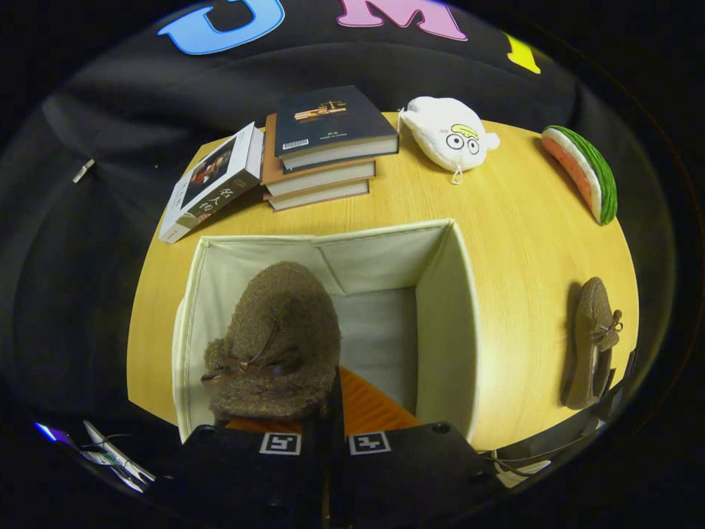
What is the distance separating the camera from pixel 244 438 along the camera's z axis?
0.183 ft

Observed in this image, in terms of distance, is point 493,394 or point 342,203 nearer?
point 493,394

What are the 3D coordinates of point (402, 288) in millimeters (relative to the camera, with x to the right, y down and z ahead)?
(64, 34, 298)

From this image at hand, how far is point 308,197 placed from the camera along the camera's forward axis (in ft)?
1.197

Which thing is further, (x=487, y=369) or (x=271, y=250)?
(x=487, y=369)

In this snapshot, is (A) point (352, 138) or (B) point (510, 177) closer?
(A) point (352, 138)

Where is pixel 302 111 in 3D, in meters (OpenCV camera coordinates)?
(-0.077, -0.306, 0.331)

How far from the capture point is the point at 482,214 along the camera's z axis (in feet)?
1.145

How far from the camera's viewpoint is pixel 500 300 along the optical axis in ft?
0.959

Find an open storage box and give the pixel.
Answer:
(440, 308)

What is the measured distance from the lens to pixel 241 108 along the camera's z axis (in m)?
0.480

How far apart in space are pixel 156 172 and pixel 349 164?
756mm

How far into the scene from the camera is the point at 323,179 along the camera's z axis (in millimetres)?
331

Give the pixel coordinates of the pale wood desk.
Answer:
(510,242)

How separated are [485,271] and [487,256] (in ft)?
0.089

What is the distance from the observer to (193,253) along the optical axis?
14.56 inches

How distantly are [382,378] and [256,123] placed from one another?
29.71 inches

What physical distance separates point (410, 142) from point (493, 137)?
0.583 feet

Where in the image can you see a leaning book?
[211,184]

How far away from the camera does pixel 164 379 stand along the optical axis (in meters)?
0.275
